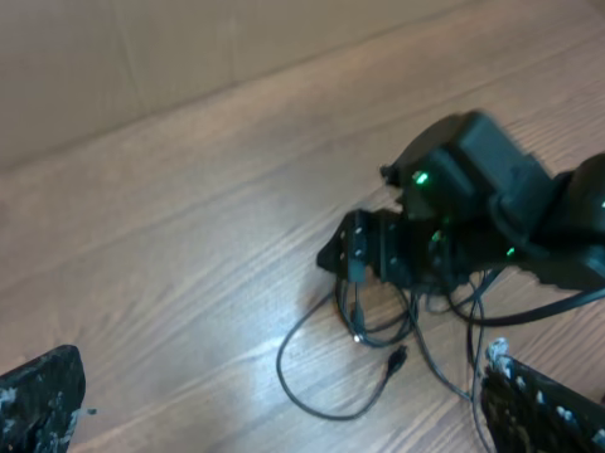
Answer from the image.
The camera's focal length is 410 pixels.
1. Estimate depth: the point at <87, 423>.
45.0 centimeters
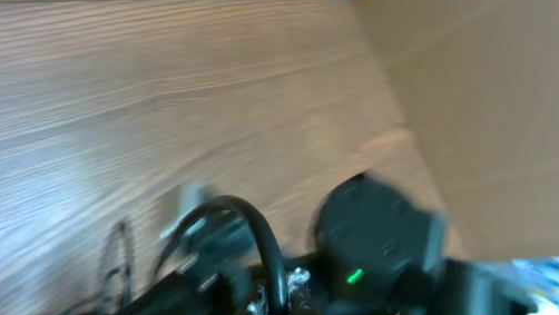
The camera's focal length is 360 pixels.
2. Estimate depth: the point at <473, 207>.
94.7 centimeters
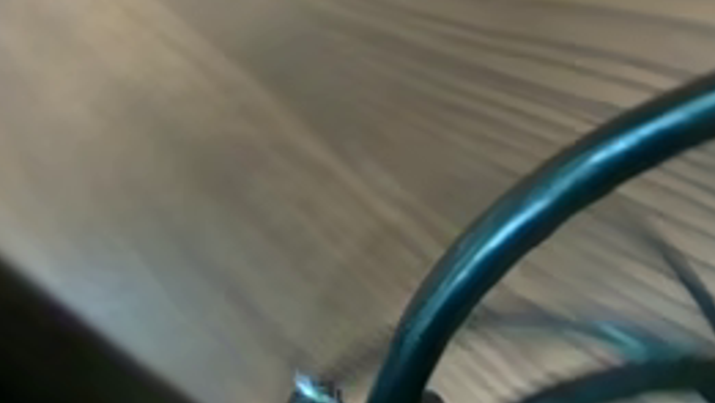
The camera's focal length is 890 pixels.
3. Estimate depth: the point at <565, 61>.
29.7 centimeters
